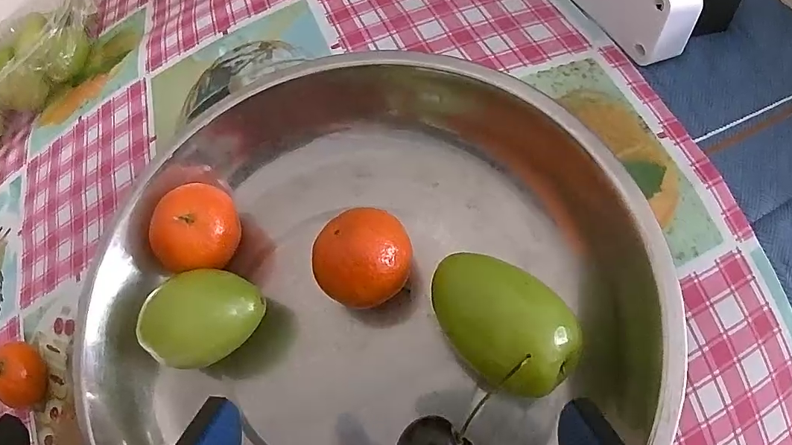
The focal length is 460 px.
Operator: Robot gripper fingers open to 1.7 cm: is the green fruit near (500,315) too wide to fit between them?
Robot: Yep.
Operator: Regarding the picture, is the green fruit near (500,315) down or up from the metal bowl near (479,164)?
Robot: Down.
